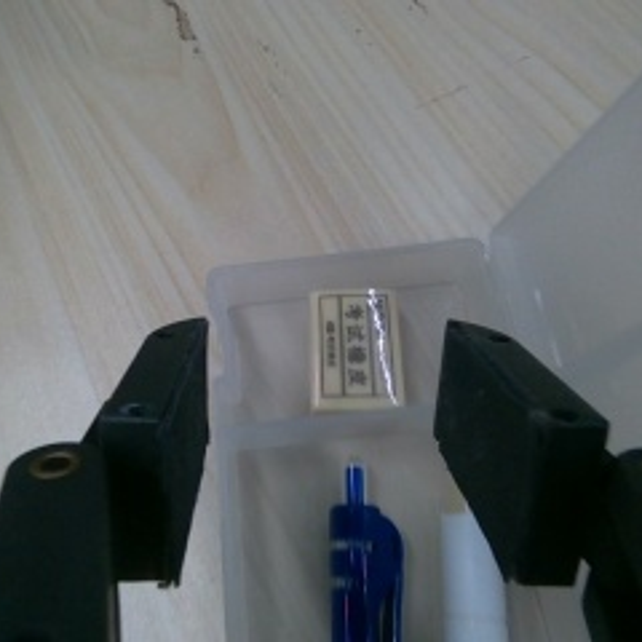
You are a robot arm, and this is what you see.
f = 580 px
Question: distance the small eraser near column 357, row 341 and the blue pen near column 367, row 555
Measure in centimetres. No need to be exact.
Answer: 5 centimetres

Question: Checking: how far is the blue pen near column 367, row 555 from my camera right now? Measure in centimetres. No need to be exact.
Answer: 13 centimetres

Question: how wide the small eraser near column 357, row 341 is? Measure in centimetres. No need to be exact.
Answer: 2 centimetres

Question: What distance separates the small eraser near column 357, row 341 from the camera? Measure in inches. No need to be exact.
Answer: 6 inches

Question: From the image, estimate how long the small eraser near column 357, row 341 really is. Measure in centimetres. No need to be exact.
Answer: 3 centimetres

